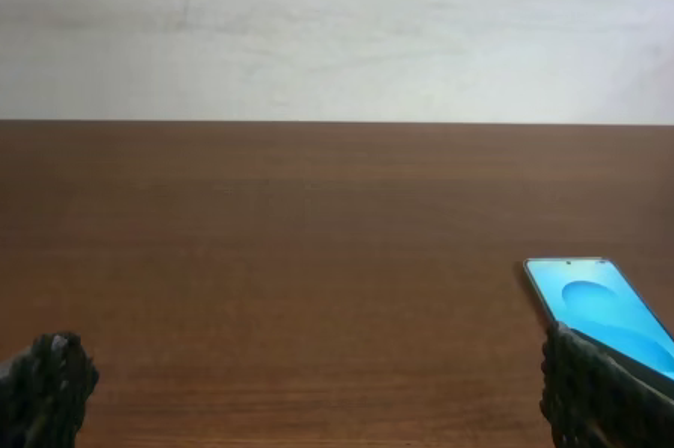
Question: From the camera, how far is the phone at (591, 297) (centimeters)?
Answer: 33.9 cm

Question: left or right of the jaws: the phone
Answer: right

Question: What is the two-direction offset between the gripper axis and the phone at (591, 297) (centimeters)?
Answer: 19.0 cm right, 14.9 cm down

